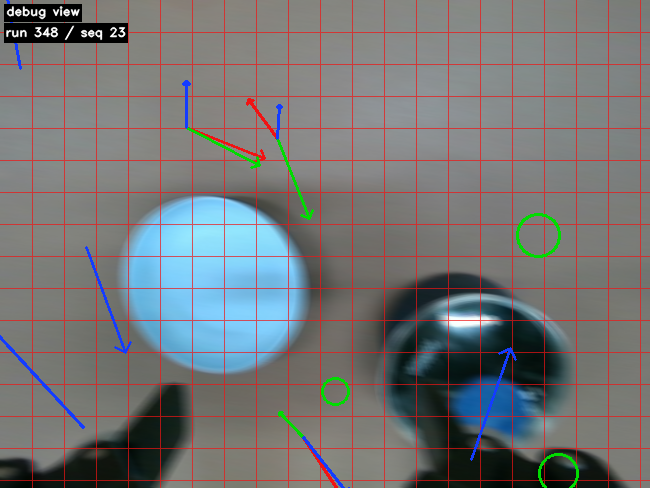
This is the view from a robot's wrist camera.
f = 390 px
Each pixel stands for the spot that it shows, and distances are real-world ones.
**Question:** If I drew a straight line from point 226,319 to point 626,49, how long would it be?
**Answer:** Best guess: 19.3 inches.

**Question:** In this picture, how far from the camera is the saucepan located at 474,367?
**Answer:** Estimated at 14.0 inches.

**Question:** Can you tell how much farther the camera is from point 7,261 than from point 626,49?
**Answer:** 3.8 inches, approximately.

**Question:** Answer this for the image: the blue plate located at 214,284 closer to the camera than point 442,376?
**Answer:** No

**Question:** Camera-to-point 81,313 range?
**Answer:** Maybe 18.6 inches.

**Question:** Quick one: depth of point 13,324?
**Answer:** Roughly 19.0 inches.

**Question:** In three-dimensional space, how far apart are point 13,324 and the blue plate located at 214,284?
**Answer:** They're about 10.5 inches apart.

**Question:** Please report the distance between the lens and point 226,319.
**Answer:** About 18.0 inches from the camera.

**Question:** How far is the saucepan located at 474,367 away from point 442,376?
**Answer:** ~1.2 inches

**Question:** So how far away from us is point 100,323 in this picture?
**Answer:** Somewhere near 18.7 inches.

